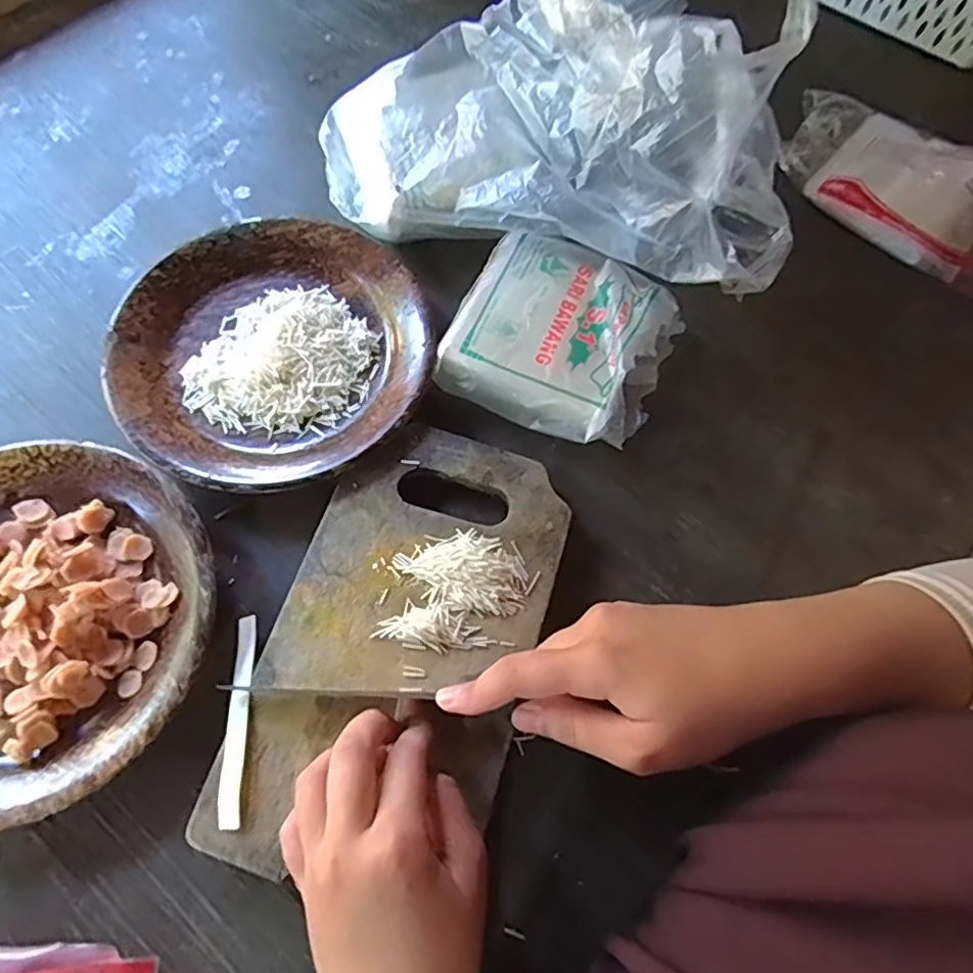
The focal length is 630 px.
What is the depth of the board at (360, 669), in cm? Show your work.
Edge pixels: (470, 438), (274, 882)
True size ≈ 25.1 cm
Size in the image = √((470 − 274)² + (882 − 438)²) = 485 px
Depth = focal length × true size / size in the image = 630 × 25.1 / 485 = 32.6 cm
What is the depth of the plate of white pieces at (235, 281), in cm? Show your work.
Edge pixels: (102, 361), (434, 359)
True size ≈ 20.5 cm
Size in the image = √((434 − 102)² + (361 − 359)²) = 332 px
Depth = focal length × true size / size in the image = 630 × 20.5 / 332 = 38.9 cm
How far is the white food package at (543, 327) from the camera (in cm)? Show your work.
Edge pixels: (460, 303), (656, 386)
True size ≈ 13.2 cm
Size in the image = √((656 − 460)² + (386 − 303)²) = 213 px
Depth = focal length × true size / size in the image = 630 × 13.2 / 213 = 39.0 cm
